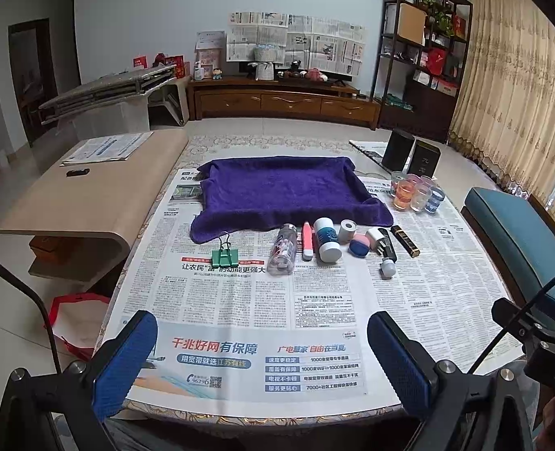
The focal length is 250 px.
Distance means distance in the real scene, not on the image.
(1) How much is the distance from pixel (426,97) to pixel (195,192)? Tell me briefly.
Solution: Straight line: 2764 millimetres.
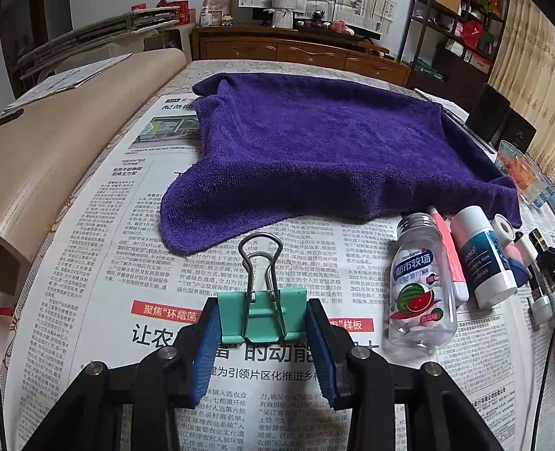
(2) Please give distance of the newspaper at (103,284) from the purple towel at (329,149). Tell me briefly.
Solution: I get 213 millimetres.
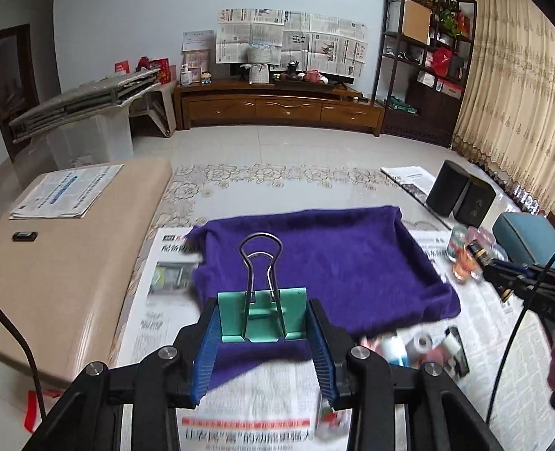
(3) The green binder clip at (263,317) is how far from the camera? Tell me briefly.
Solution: Approximately 113 millimetres.
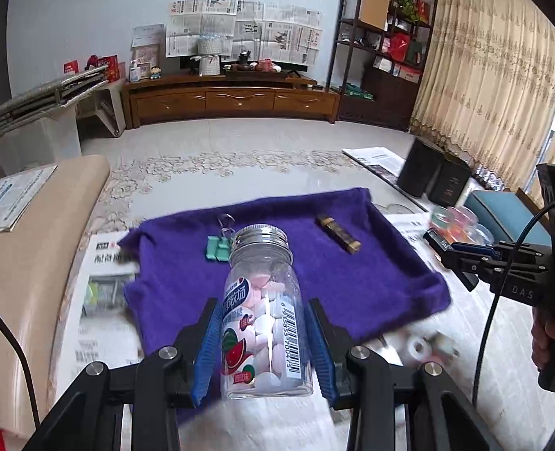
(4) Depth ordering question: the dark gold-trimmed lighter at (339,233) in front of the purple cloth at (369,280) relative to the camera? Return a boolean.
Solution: false
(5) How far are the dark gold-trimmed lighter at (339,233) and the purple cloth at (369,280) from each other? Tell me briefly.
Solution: About 79 millimetres apart.
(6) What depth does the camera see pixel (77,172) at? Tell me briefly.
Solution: Maybe 341 millimetres.
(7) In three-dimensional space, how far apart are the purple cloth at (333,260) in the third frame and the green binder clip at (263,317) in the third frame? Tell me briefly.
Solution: About 277 millimetres.
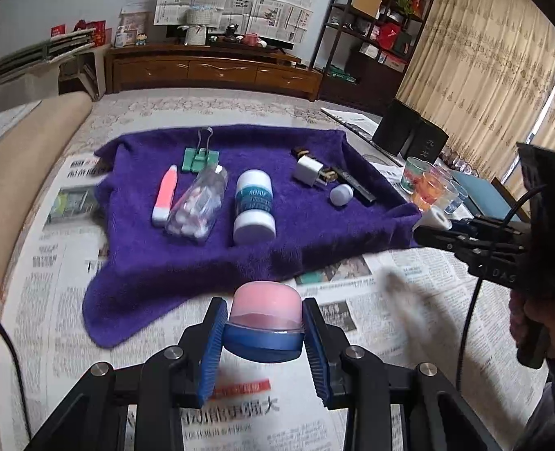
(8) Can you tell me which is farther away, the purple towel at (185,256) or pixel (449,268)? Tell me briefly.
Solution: Pixel (449,268) is more distant.
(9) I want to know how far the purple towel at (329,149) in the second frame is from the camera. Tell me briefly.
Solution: It's about 226 millimetres away.
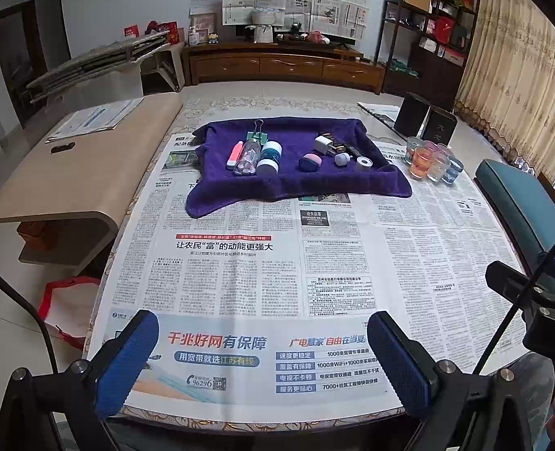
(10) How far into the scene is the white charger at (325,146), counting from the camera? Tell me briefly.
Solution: 466 millimetres or so.
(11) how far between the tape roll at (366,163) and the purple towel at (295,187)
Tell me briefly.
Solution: approx 154 millimetres
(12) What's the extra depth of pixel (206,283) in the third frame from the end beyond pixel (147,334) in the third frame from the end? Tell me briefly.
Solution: 84 millimetres behind.
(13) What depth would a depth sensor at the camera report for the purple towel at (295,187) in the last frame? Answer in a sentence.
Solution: The purple towel at (295,187) in the last frame sits about 389 millimetres away.
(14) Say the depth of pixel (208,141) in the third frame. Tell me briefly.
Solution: Its depth is about 1764 millimetres.
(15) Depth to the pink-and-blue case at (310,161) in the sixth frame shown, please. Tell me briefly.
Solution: Depth: 429 millimetres.
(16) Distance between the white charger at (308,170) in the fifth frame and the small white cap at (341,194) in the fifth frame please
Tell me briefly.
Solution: It's about 50 millimetres.
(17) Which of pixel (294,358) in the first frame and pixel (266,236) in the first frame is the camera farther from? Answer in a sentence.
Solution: Pixel (266,236) in the first frame is the more distant one.
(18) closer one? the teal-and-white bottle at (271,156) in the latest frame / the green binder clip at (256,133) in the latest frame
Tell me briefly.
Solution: I'd say the teal-and-white bottle.
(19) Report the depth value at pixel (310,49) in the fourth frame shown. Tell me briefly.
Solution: It's 1796 millimetres away.
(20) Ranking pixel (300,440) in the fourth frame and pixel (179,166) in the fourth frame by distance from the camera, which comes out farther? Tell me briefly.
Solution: That's pixel (179,166) in the fourth frame.
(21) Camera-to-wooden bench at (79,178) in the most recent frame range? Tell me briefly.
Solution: That's 349 millimetres.
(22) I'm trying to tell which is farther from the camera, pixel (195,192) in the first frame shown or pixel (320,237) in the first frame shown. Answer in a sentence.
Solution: Pixel (195,192) in the first frame shown is the farther one.
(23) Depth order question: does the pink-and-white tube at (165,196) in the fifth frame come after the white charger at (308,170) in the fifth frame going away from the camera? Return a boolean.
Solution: false
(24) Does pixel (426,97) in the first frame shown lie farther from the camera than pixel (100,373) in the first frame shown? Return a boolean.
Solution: true
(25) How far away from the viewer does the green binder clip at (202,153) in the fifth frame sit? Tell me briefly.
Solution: Roughly 276 millimetres from the viewpoint.
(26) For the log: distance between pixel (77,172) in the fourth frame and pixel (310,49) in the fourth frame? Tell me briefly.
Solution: It's about 2150 millimetres.
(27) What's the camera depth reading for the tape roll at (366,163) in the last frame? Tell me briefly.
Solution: Approximately 435 millimetres.
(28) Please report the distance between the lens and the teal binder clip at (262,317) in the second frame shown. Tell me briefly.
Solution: Approximately 114 millimetres.
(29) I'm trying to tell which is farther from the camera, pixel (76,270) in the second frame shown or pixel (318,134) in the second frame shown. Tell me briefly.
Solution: It would be pixel (318,134) in the second frame shown.
